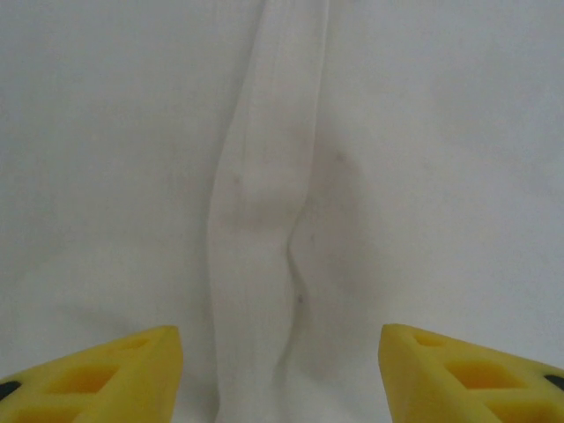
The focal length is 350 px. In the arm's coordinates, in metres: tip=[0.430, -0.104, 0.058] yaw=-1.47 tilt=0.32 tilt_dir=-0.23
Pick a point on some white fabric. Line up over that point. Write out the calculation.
White fabric: at (376, 140)
Spot straight below the gripper: (268, 292)
Gap right in the picture ≈ 0.039 m
Gap up in the picture ≈ 0.054 m
Picture right, in the arm's axes = (cos(yaw), sin(yaw)) = (cos(-1.47), sin(-1.47)) = (0.101, -0.995)
Picture up, in the arm's axes = (-sin(yaw), cos(yaw)) = (0.995, 0.101)
Move = gap right × picture right + gap up × picture up = 0.039 × (0.101, -0.995) + 0.054 × (0.995, 0.101) = (0.058, -0.033) m
Goal = tip + move = (0.430, -0.104) + (0.058, -0.033) = (0.488, -0.137) m
Length of the move = √(0.058² + (-0.033)²) = 0.067 m
Lined up before the move (within 0.02 m)? 0.067 ≥ 0.02, so no
